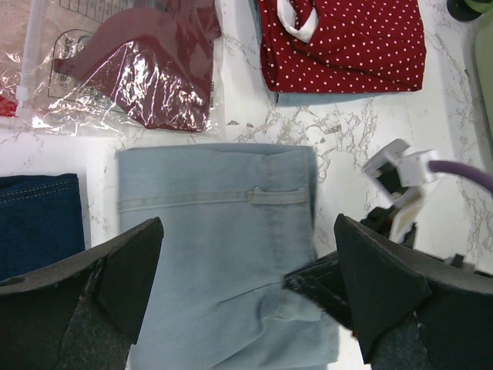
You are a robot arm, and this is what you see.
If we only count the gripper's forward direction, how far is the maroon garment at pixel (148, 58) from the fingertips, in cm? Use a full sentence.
For the fingertips to be even with the maroon garment at pixel (148, 58), the arm must advance 21.6 centimeters.
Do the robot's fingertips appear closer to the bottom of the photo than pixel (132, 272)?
No.
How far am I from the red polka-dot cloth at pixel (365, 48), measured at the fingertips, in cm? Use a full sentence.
The gap between the jaw tips and the red polka-dot cloth at pixel (365, 48) is about 29.4 centimeters.
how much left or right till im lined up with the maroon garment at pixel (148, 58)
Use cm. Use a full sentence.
The lateral shift required before the jaws line up with the maroon garment at pixel (148, 58) is 10.3 centimeters left.
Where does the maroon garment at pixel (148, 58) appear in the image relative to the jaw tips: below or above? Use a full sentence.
The maroon garment at pixel (148, 58) appears above the jaw tips in the image.
